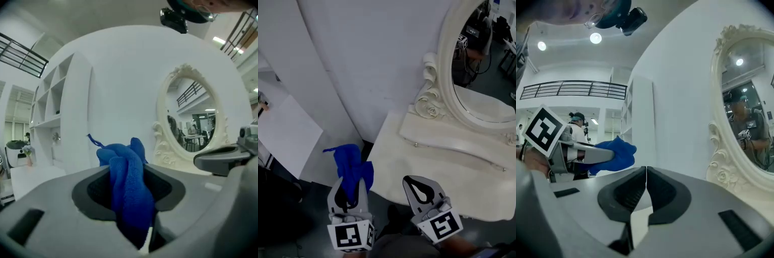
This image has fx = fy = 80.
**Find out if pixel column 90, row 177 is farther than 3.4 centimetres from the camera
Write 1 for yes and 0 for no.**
1

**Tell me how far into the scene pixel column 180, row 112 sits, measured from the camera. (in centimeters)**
49.7 centimetres

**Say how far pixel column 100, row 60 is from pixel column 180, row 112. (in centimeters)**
102.0 centimetres

